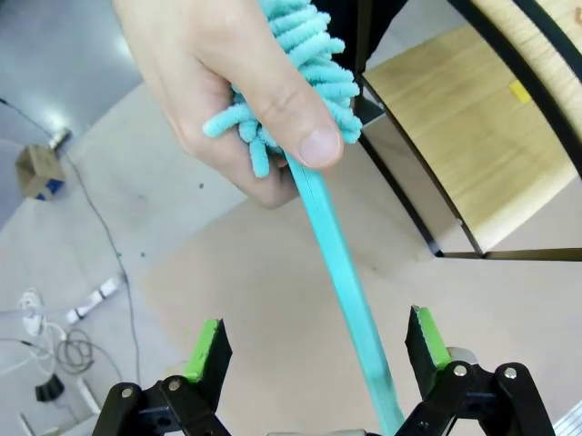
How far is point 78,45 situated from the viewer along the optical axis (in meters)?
1.526

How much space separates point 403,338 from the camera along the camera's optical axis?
1.343 ft

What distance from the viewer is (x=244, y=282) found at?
1.464 feet

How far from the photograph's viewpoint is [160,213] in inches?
54.90

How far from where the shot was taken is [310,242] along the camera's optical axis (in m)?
0.439

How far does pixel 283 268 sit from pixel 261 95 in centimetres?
35.3

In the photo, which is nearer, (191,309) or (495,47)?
(495,47)

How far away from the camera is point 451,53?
0.896 feet

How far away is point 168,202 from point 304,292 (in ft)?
3.700

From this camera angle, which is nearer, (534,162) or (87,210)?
(534,162)

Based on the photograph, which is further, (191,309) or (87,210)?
(87,210)

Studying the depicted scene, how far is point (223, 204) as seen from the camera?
1.346 meters

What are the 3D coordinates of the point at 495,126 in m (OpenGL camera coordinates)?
(0.189, 0.091, -0.261)

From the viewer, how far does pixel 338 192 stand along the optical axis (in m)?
0.439

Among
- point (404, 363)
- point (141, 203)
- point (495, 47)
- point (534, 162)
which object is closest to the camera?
point (495, 47)

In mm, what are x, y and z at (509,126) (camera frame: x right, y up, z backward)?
(206, 92, -259)

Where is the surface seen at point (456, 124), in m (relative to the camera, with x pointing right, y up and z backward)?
(0.148, 0.090, -0.267)

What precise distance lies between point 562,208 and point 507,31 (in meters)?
0.443

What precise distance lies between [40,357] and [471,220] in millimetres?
2287

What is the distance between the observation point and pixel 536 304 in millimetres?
384

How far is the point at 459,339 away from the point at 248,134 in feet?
1.367

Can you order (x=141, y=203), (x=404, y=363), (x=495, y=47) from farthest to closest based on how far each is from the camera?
1. (x=141, y=203)
2. (x=404, y=363)
3. (x=495, y=47)

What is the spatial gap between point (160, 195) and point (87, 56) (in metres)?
1.082
